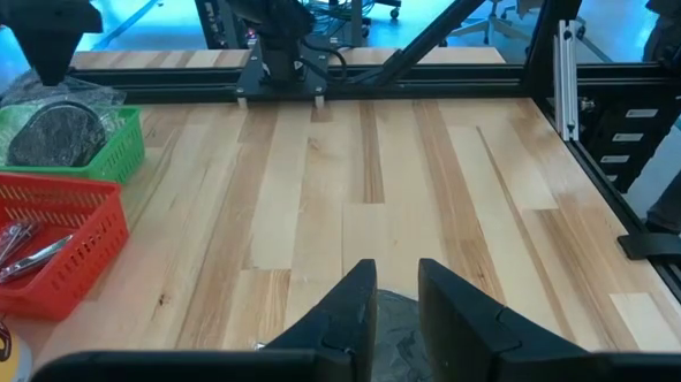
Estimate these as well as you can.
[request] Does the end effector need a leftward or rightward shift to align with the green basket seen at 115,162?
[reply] left
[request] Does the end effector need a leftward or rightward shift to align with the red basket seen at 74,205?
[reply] left
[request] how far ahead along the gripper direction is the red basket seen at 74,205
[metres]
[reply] ~0.218 m
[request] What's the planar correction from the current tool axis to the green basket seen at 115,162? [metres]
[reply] left: 0.266 m / down: 0.026 m
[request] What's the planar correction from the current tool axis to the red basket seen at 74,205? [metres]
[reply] left: 0.277 m / down: 0.054 m
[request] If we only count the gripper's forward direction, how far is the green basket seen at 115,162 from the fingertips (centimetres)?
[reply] ~27.1 cm
